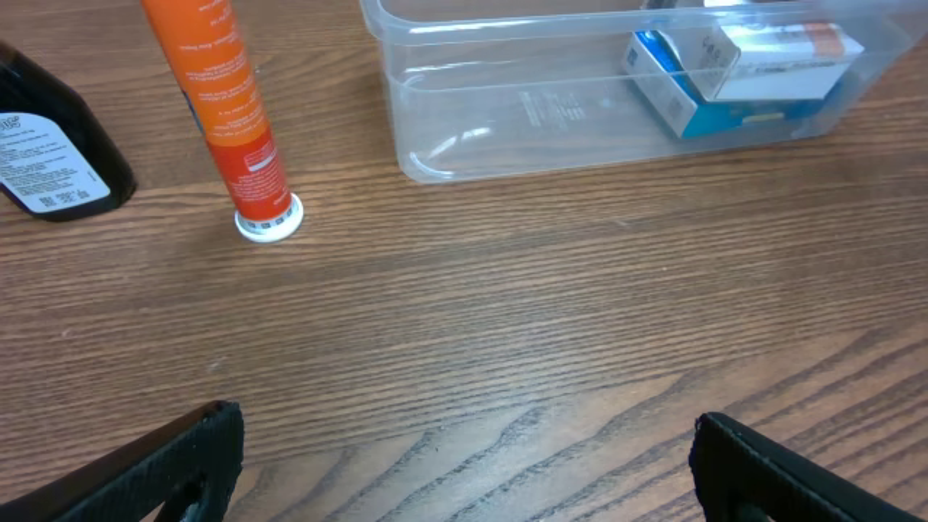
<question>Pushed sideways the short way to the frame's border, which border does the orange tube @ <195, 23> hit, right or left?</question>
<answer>Left</answer>
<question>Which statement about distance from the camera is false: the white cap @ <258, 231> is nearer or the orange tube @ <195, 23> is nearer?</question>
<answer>The white cap is nearer</answer>
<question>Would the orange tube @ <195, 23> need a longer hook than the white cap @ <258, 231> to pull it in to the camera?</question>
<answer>No</answer>
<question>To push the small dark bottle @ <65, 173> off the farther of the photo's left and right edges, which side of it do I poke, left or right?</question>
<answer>Left</answer>
